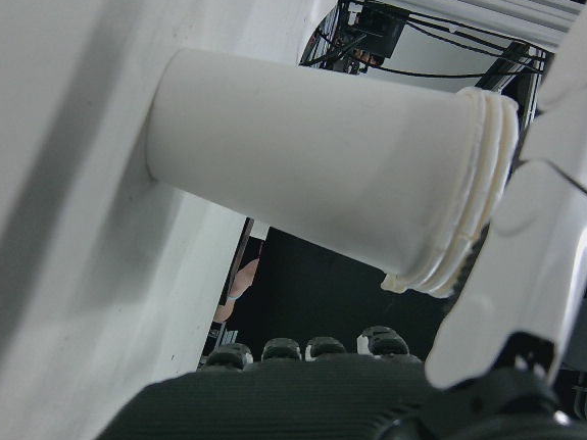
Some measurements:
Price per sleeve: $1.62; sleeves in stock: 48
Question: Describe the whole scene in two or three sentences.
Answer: A plain cup with what looks like more than one rim at its open end stands on a pale surface, which appears tilted in the view. Dark gripper parts fill the bottom edge, and a light-coloured mechanical part is on the right. Cables and dark equipment are visible in the background, along with part of a person's arm or hand.

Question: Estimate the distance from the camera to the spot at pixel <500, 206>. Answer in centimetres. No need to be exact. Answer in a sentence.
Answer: From where the picture was taken, the spot at pixel <500, 206> is about 8 centimeters away.

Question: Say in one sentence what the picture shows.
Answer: A tilted close-up view shows a cup on a pale surface, with robot parts and cables around it.

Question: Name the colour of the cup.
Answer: White

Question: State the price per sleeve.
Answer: $1.62

